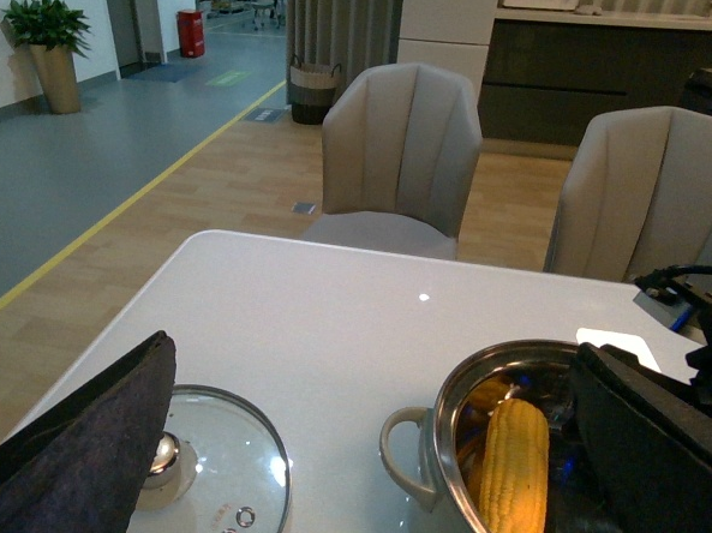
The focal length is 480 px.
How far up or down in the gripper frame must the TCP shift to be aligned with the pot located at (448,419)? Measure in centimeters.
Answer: 21.8 centimeters down.
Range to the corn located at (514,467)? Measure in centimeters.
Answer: 34.7 centimeters.
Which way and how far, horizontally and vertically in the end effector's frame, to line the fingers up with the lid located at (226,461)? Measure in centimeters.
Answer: 10.6 centimeters left, 33.9 centimeters down.
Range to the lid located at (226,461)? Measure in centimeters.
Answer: 46.5 centimeters.
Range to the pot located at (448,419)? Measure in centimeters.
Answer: 35.8 centimeters.
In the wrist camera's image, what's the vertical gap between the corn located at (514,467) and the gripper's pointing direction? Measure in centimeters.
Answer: 24.0 centimeters down.
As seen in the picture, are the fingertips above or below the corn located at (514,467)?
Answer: Above.
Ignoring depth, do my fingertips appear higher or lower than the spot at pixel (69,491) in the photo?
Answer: Higher.
